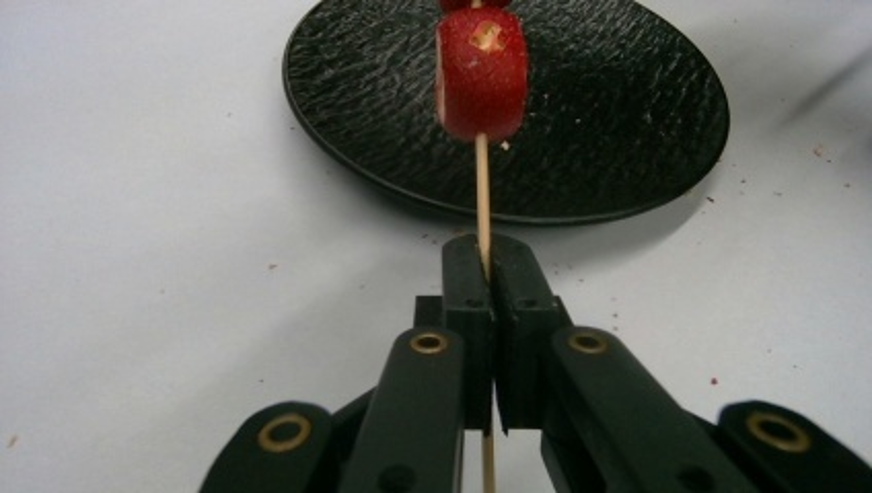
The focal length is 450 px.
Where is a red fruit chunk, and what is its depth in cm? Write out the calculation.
Pixel: (480, 35)
Edges: (437, 74), (525, 74)
Apparent size = 525 - 437 = 88 px
Physical size ≈ 2.0 cm
Depth = focal length * physical size / apparent size = 450 * 2.0 / 88 = 10.2 cm
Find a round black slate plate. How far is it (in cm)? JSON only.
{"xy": [620, 140], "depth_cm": 20.0}
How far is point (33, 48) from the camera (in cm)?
23.4
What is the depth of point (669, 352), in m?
0.15
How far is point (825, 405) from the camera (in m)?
0.14
